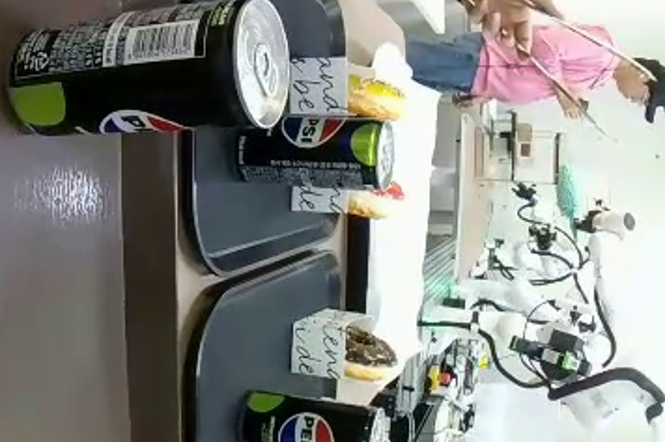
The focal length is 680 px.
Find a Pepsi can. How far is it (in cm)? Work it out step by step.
Position in the image: (309, 429)
Opposite edges: (239, 419), (387, 440)
Size in the image = √((387 − 239)² + (440 − 419)²) = 149 px
True size ≈ 12.3 cm
Distance from the camera = focal length × true size / size in the image = 680 × 12.3 / 149 = 56.1 cm
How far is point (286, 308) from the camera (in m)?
0.637
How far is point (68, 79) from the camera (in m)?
0.254
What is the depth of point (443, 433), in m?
2.697
